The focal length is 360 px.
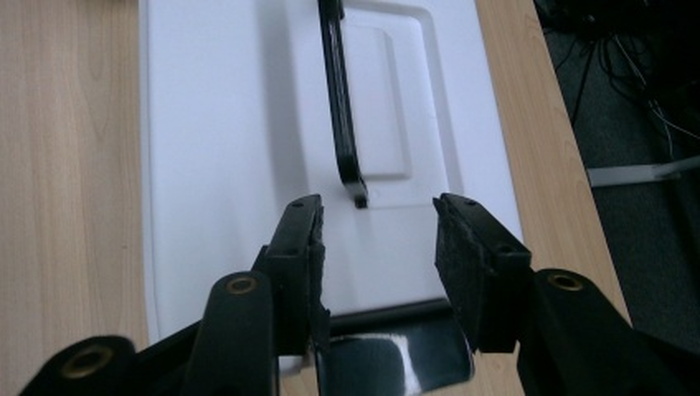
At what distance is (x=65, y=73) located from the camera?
0.865ft

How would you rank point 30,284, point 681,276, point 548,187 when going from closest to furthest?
point 30,284 → point 548,187 → point 681,276

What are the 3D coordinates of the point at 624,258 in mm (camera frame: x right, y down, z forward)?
(969, 213, 1253)

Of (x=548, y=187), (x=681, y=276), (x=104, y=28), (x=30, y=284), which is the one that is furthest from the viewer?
(x=681, y=276)

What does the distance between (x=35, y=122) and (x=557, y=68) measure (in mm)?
1534

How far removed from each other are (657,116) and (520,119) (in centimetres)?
151.1

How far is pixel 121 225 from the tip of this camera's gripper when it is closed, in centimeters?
22.6

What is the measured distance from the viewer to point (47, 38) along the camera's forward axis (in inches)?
10.40

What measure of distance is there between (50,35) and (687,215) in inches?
76.13

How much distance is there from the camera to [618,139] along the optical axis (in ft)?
4.476

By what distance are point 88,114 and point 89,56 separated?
47mm

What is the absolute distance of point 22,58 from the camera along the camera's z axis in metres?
0.257

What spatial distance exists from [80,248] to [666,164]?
5.691ft

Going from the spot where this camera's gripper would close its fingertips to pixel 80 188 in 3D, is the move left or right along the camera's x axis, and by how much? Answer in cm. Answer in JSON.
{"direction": "left", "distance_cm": 20.0}

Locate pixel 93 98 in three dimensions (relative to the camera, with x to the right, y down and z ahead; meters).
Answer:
(-0.192, -0.075, 0.267)

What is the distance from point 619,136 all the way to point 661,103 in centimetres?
29.9

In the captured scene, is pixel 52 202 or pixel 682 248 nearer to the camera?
pixel 52 202

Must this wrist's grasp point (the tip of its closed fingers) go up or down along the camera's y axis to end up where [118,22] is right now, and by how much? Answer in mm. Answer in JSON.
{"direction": "up", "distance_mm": 146}

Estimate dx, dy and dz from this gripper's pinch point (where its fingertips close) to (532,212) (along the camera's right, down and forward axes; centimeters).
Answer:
(18.5, 0.9, 26.6)

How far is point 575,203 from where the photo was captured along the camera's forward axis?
400mm

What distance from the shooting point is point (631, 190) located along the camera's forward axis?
4.354 ft

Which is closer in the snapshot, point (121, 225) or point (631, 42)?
point (121, 225)

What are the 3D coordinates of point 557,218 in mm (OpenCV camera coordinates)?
(226, 23, 388)

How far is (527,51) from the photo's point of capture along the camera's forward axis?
422 mm

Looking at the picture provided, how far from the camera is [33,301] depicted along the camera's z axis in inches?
9.17

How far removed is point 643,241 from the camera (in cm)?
129.5

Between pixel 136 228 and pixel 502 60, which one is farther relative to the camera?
pixel 502 60
